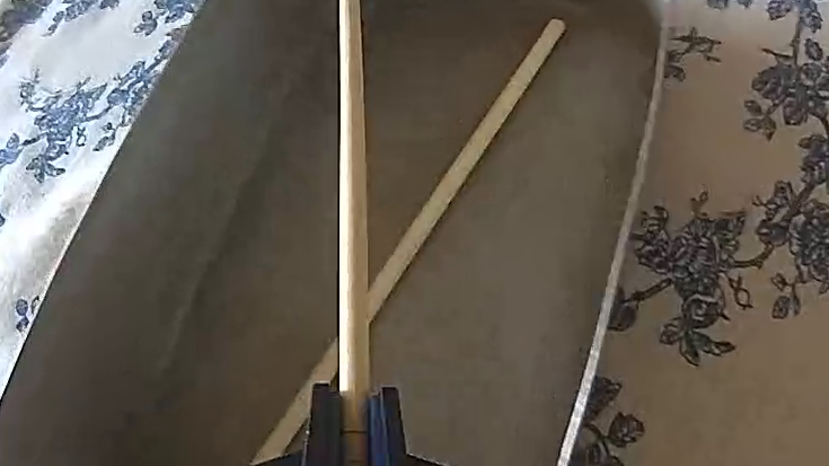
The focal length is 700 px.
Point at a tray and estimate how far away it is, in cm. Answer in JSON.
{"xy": [191, 300], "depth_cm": 20.3}
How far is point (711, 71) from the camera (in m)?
0.19
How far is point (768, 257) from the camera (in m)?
0.16
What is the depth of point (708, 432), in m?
0.15
